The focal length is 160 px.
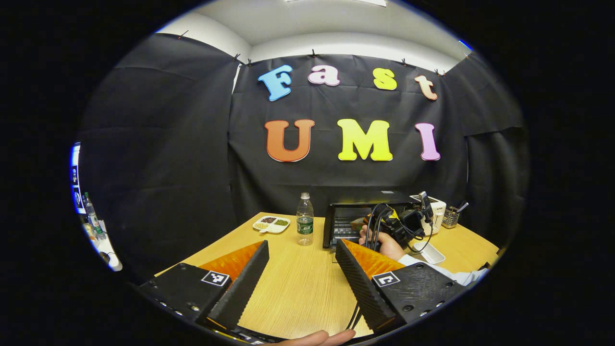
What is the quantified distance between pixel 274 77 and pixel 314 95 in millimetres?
342

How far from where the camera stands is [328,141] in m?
0.866

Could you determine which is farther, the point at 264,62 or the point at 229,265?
the point at 264,62

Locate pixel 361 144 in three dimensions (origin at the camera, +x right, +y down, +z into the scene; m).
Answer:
(0.329, -0.209, 0.843)

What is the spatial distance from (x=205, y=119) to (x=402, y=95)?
1.262 meters

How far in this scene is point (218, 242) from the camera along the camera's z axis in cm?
44.3

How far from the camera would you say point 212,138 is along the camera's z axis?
71.7 cm

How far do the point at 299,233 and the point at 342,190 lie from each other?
1.443 ft

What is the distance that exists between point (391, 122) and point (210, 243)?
1393mm

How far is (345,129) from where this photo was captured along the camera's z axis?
85.9 cm

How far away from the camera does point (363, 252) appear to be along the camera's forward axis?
11.0cm

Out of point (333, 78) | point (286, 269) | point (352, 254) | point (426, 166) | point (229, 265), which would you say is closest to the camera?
point (229, 265)

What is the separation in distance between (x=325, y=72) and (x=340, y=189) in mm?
916

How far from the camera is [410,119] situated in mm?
766

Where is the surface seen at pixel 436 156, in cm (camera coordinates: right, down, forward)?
(84.6, -14.1, 71.1)

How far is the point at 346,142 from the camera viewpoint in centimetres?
85.5

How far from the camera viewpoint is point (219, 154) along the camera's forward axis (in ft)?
2.547

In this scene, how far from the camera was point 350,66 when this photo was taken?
830 millimetres

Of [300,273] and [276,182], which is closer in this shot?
[300,273]

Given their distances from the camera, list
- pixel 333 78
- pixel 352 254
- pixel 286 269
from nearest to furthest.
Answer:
pixel 352 254 → pixel 286 269 → pixel 333 78

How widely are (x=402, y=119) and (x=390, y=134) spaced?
163mm

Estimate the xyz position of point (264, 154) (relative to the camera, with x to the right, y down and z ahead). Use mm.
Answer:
(-246, -143, 880)

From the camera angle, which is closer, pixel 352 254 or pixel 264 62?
pixel 352 254
